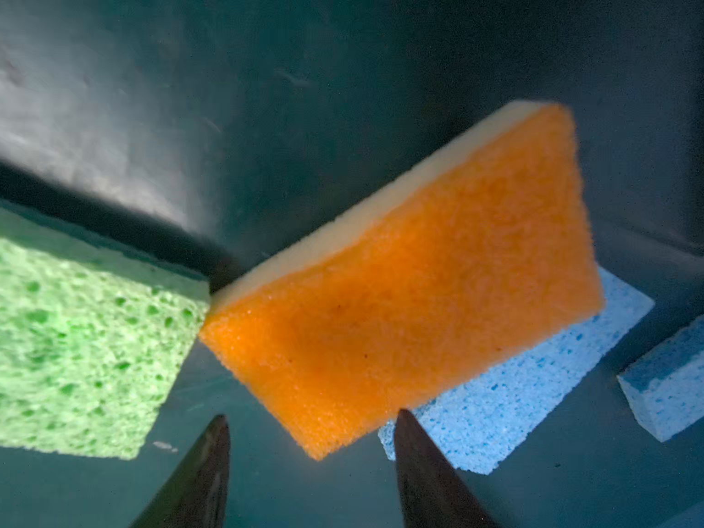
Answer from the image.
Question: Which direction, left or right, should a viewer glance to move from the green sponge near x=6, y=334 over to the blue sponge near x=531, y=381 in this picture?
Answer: Right

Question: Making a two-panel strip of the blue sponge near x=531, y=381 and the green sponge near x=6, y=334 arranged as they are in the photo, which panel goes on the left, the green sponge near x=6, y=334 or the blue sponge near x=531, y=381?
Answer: The green sponge

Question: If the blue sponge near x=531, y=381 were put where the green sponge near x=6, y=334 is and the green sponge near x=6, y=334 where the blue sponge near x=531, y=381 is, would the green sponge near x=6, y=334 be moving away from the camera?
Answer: Yes

